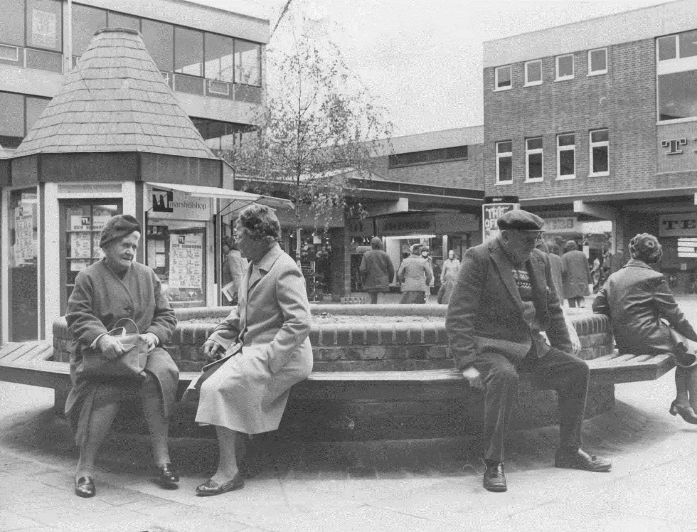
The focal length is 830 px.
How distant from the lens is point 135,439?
5.96 metres

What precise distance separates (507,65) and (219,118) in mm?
12155

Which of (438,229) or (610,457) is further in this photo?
(438,229)

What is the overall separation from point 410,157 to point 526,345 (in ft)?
129

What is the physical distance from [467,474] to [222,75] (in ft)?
101

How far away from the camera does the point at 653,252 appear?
269 inches

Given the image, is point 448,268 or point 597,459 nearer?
point 597,459

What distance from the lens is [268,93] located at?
22.6m

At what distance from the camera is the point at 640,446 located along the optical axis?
5.94 meters

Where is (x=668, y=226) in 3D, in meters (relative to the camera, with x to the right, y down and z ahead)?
(12.61, -1.54, 32.75)

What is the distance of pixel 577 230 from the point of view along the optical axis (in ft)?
112

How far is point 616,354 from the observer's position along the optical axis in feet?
22.5

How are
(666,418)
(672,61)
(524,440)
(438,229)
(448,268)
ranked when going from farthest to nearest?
1. (438,229)
2. (672,61)
3. (448,268)
4. (666,418)
5. (524,440)

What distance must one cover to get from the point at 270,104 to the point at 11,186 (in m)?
10.4

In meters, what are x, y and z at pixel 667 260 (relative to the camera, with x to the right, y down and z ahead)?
(12.39, -0.20, 32.28)

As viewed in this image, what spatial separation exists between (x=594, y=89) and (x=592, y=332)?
90.2ft

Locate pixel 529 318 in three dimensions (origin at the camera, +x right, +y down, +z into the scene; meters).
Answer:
(1.12, 0.33, 5.16)

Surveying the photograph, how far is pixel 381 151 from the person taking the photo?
4462 centimetres

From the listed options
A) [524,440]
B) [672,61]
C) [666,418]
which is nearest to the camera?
[524,440]

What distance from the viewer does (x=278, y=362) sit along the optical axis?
480 centimetres

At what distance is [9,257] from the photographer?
1289 cm

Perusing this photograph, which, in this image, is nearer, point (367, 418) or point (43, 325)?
point (367, 418)

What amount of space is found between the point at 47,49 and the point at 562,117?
19546 mm
